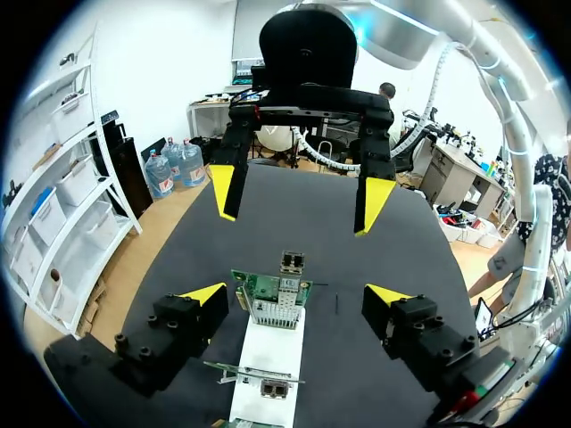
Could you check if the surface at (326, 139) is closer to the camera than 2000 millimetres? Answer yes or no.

yes

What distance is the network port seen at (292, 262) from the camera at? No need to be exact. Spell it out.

one hundred thirty-two millimetres

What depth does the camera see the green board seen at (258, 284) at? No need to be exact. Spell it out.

one hundred fifty-one millimetres

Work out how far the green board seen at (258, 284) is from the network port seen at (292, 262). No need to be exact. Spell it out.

forty-three millimetres

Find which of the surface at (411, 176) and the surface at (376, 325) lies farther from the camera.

the surface at (411, 176)

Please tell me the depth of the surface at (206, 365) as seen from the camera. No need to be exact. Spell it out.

one hundred seventy-seven millimetres

